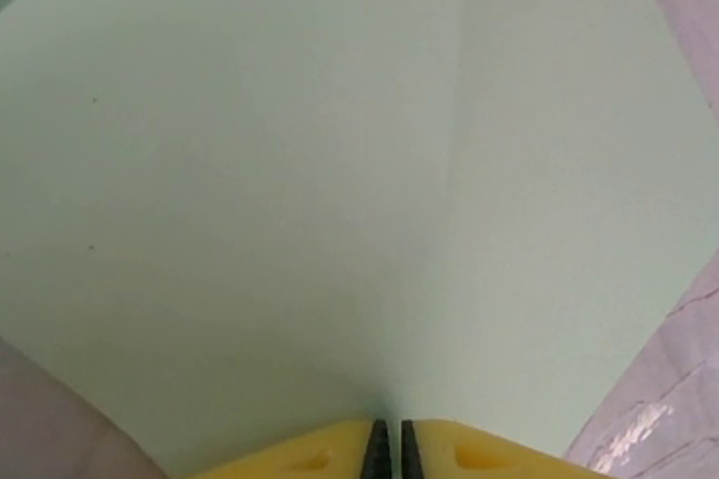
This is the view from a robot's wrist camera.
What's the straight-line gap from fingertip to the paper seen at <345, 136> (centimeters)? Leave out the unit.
3.9
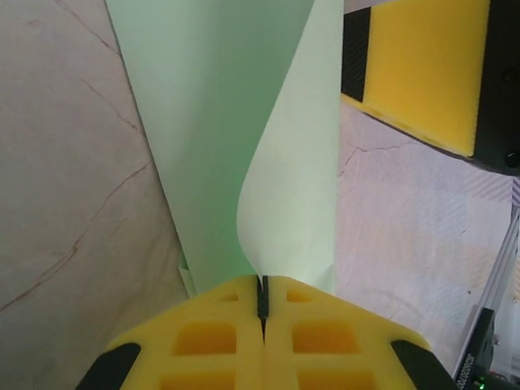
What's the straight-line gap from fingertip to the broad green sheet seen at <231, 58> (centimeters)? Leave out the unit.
5.7
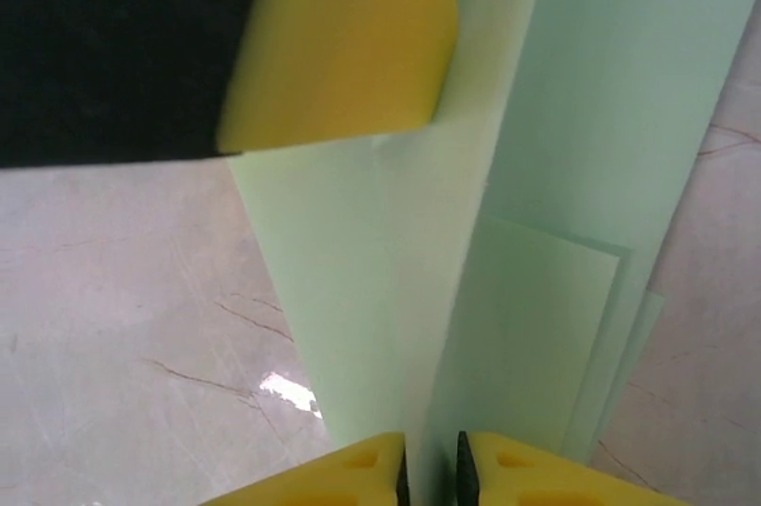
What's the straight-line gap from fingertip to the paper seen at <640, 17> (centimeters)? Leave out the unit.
8.0
